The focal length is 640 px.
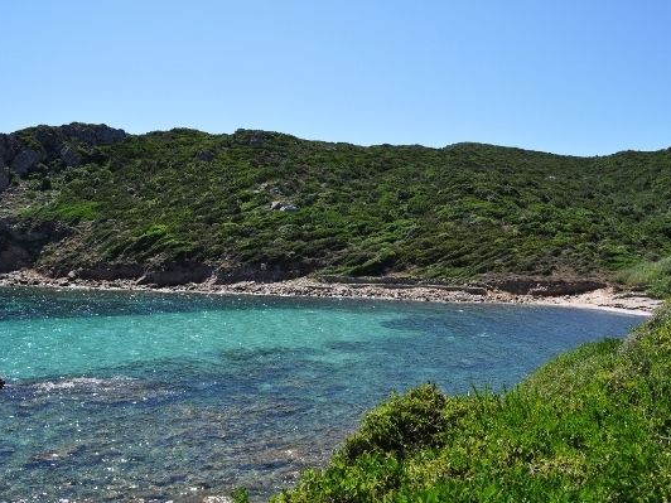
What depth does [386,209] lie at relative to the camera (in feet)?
260

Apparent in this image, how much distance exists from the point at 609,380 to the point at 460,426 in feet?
9.72

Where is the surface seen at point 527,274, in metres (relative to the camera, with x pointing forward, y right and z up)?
(57.70, 17.16, -2.03)

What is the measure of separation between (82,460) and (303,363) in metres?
13.8

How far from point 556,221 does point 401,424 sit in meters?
65.1

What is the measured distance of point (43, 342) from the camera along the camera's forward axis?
107 ft

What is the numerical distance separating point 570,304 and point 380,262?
63.7 ft

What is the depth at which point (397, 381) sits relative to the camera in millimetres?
23367

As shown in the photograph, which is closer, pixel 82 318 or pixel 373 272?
pixel 82 318

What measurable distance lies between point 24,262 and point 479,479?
8299 cm

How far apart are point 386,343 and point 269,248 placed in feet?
122

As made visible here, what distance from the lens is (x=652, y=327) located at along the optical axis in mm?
14924

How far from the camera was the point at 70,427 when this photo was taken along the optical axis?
54.7 feet

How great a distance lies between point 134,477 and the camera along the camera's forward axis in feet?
43.5

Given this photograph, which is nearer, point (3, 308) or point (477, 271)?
point (3, 308)

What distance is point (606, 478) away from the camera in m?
6.52

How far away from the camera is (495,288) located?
5733 centimetres

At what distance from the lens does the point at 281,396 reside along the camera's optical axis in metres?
20.8

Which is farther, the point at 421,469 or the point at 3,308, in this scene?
the point at 3,308

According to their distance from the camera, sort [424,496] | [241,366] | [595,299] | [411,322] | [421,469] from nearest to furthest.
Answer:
[424,496]
[421,469]
[241,366]
[411,322]
[595,299]

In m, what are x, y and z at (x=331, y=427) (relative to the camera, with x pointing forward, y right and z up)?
(17.02, -0.12, -4.66)

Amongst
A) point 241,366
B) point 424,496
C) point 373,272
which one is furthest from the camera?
point 373,272

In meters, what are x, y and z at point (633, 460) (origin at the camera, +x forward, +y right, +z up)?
(6.89, 3.17, -2.23)
